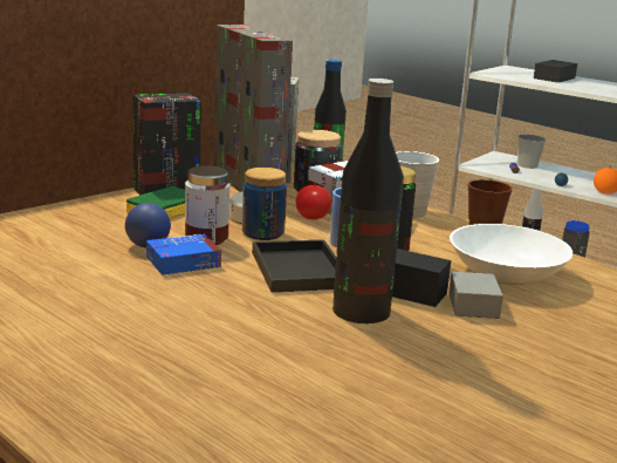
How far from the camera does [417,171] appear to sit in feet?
4.74

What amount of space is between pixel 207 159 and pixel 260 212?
22.28 inches

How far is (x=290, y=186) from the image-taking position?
161.7cm

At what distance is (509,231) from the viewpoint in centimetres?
132.6

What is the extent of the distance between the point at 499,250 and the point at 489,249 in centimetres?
1.5

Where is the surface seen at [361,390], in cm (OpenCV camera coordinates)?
(5.7, 17.2, 92.3)

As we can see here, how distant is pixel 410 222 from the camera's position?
1.28 metres

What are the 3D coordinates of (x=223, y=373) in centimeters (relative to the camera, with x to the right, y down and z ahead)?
(-9.4, 15.6, 94.4)

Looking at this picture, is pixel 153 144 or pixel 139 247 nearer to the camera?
pixel 139 247

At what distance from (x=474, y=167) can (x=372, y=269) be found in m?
1.66

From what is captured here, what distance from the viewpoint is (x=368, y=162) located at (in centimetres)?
101.8

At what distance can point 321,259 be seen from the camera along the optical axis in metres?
1.27

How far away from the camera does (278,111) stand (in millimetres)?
1466

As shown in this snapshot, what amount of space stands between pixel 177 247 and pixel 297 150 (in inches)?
16.37

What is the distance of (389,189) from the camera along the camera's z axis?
1023 mm

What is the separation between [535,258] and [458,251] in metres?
0.15

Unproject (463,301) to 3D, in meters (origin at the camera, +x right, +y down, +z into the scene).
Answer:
(0.201, 0.092, 1.107)

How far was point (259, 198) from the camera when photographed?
1.31 m

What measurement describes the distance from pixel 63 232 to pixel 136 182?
230 millimetres
